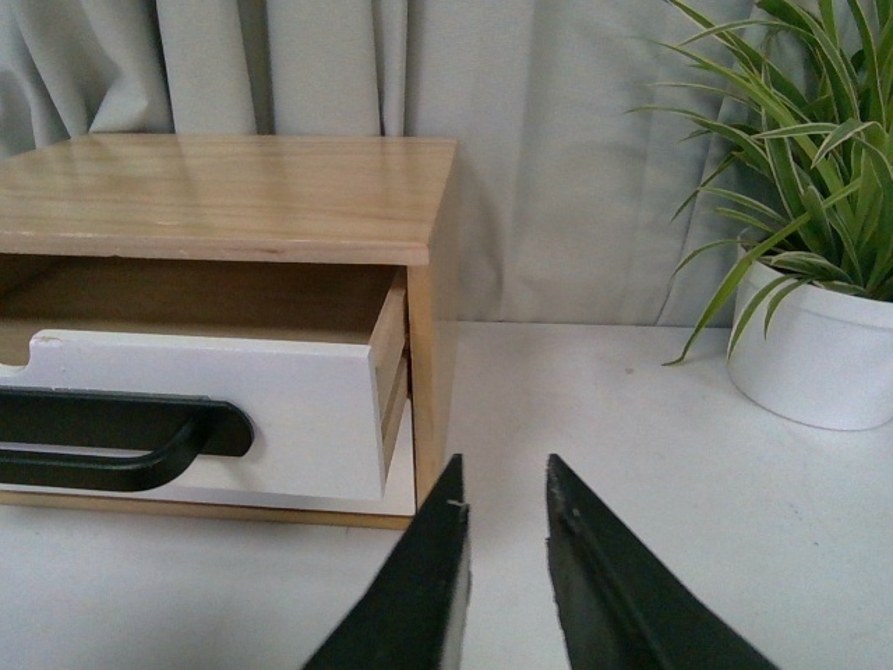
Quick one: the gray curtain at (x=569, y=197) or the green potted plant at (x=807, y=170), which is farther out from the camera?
The gray curtain is further away.

